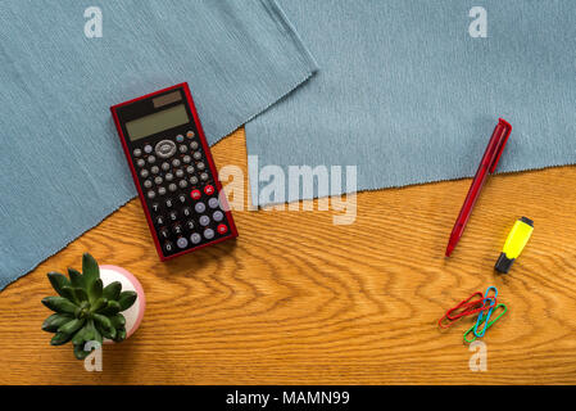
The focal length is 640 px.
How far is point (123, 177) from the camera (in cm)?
60.7
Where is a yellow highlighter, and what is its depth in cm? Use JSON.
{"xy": [515, 244], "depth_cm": 59.9}
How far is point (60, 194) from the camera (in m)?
0.604
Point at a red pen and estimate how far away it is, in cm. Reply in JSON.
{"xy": [480, 179], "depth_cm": 59.7}
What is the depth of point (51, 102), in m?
0.605
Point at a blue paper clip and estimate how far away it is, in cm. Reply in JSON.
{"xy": [489, 312], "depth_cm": 60.4}
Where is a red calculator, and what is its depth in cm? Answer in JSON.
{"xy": [173, 171], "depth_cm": 59.5}
